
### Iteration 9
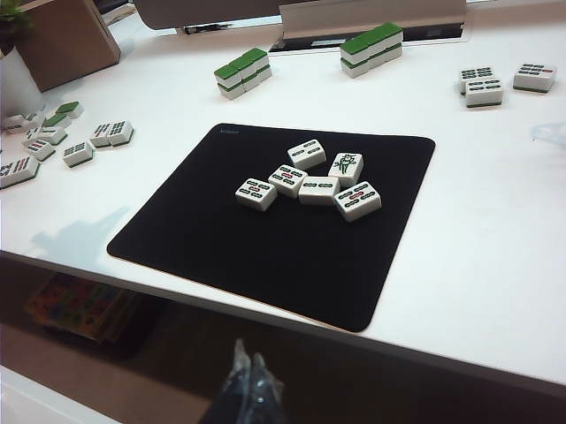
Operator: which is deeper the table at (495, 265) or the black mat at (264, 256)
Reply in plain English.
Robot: It's the black mat.
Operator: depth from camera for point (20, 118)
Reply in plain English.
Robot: Around 0.877 meters.
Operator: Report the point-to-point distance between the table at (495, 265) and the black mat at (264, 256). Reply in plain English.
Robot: About 0.235 meters.
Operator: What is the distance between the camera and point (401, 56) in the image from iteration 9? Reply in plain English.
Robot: Roughly 0.698 meters.
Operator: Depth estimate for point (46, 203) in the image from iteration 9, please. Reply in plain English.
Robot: 0.657 meters, roughly.

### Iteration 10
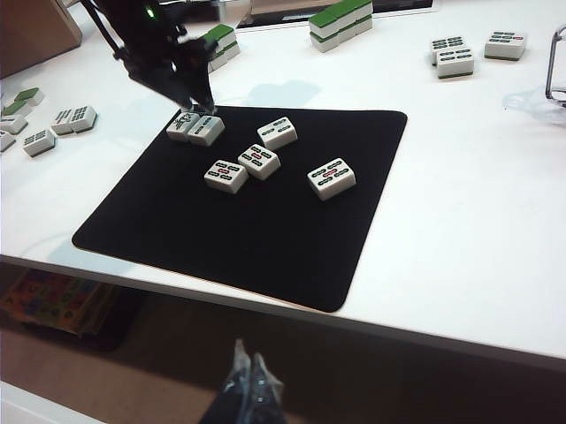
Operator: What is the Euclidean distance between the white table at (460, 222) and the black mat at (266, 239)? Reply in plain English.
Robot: I'd say 0.196 meters.
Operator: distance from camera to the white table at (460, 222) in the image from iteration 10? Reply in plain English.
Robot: Somewhere near 0.391 meters.

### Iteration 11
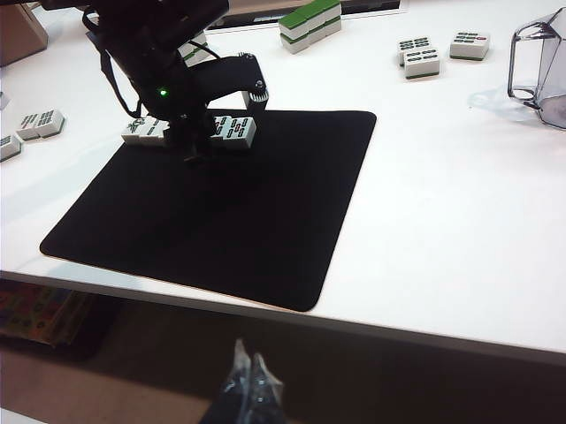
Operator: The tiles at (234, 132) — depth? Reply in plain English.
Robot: I'd say 0.524 meters.
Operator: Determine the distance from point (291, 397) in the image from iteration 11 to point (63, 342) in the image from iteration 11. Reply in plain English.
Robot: Around 0.690 meters, point to point.
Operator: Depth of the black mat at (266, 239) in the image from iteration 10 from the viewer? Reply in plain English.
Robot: The depth is 0.434 meters.
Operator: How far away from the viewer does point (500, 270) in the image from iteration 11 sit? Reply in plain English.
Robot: Its depth is about 0.348 meters.
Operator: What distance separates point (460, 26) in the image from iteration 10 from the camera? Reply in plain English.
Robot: Depth: 0.614 meters.
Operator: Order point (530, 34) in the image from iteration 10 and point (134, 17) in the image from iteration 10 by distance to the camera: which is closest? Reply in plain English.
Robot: Point (134, 17) in the image from iteration 10 is closest.
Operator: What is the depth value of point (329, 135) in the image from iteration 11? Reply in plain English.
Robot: 0.512 meters.
